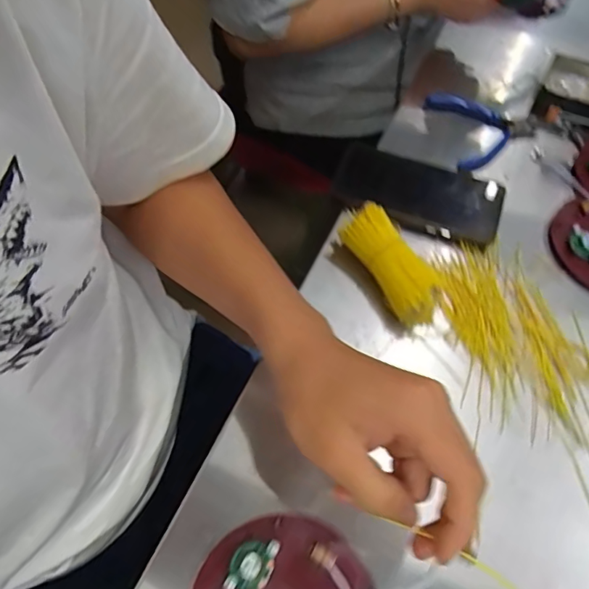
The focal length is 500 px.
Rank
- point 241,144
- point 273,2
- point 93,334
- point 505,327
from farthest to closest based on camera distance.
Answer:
1. point 241,144
2. point 273,2
3. point 505,327
4. point 93,334

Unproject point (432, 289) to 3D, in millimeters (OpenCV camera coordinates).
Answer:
(116, -5, 415)

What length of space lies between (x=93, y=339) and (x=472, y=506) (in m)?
0.264

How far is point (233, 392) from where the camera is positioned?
0.528m

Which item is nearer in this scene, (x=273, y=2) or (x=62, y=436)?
(x=62, y=436)

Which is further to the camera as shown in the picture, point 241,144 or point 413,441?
point 241,144

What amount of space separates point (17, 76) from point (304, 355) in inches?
7.57

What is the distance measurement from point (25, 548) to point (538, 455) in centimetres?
39.7

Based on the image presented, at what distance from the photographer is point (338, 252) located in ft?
1.629

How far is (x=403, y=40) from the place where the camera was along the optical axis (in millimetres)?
723

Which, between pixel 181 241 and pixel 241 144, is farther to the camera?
pixel 241 144

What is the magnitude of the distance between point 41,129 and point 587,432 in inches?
17.02

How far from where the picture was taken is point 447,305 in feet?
1.487

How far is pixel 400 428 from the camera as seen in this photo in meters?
0.245

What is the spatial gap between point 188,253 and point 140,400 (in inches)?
6.06

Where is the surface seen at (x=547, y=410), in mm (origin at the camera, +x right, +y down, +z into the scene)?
(206, 95, 405)

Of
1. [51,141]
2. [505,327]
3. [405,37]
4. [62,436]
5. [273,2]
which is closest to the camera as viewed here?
[51,141]

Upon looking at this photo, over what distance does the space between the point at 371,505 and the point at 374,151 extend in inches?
15.82

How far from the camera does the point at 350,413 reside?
25.5 cm

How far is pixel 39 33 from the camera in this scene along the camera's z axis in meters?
0.208

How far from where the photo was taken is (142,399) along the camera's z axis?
43.9 cm

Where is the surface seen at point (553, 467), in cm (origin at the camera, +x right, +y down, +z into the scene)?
(20.1, 13.4, 38.5)

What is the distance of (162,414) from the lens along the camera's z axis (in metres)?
0.454
